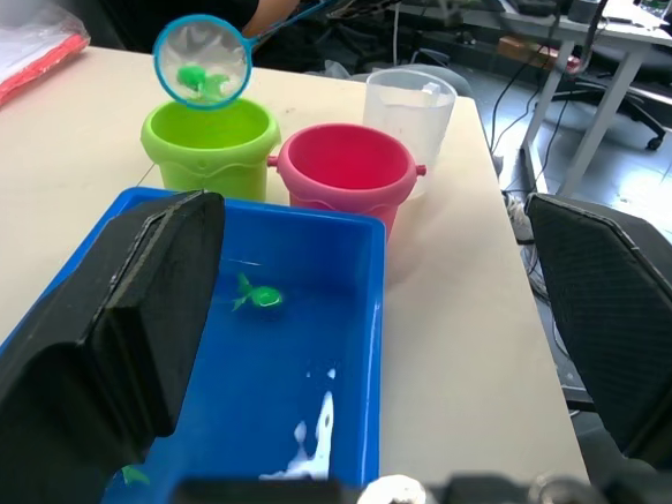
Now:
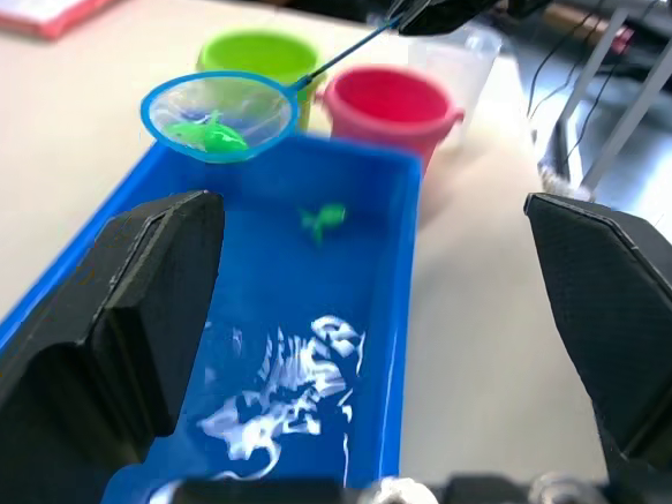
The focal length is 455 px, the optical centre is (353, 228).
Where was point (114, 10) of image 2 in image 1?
[62, 76]
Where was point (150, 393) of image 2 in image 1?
on the gripper
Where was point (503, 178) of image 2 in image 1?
[472, 225]
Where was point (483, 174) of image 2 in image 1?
[451, 223]
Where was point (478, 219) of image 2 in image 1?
[450, 273]
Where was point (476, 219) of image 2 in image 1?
[448, 274]
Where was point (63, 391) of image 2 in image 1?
on the gripper
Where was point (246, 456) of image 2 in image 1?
out of view
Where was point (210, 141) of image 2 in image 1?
hidden
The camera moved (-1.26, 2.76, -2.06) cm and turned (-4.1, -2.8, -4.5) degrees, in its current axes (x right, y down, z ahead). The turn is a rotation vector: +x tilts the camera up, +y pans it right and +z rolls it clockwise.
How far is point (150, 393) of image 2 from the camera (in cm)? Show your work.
In image 1: it moves with the camera, so can't triangulate
Depth ~ 6.6 cm
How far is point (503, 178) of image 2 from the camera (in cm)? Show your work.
In image 1: (472, 225)
Lens distortion: small
With the camera's turn undone = (472, 225) rotated by (4.1, 2.8, 4.5) degrees = (498, 203)
Disparity in y = 203 - 178 = 25 px
Pixels from centre = 203 - 228 = -25 px
Depth = (focal length * move down - pixels from centre * move ahead) / disparity = (455 * 2.76 - (-25) * (-2.06)) / 25 = (1255.8 - 51.5) / 25 = 1204.3 / 25 = 48.2 cm
